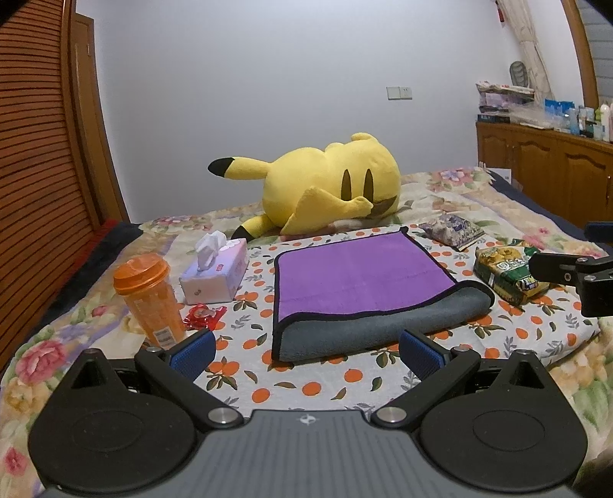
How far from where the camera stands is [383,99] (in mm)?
1556

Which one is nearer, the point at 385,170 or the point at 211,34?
the point at 385,170

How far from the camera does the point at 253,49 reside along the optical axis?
1359 mm

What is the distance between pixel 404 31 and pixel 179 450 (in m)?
2.140

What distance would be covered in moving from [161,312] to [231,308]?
0.453ft

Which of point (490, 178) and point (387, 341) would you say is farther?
point (490, 178)

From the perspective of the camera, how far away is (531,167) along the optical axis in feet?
3.924

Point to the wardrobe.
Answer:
[35, 160]

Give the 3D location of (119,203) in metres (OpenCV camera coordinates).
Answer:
(-1.321, -0.431, 1.634)

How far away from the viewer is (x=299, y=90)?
1.513m

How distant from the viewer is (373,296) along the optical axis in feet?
1.411

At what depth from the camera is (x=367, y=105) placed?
1.576 metres

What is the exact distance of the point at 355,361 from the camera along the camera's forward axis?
32.1 cm

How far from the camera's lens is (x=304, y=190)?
70.3cm

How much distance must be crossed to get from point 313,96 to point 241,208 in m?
0.987

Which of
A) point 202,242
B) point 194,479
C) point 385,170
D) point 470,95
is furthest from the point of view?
point 470,95

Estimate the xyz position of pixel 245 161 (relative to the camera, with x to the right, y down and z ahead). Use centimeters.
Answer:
(-17.1, -28.1, 71.7)

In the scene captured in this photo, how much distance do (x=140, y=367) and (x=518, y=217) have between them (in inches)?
35.55
